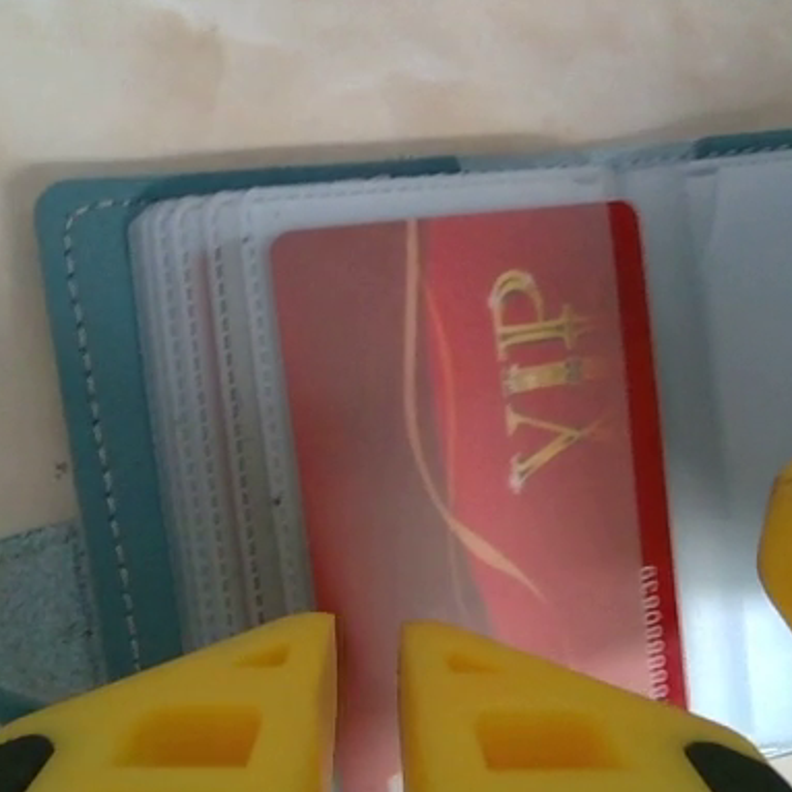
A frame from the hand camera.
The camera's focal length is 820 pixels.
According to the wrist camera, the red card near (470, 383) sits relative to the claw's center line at 22 mm up.
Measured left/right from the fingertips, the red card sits 13 mm to the right.
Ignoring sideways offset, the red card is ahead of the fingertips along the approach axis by 26 mm.
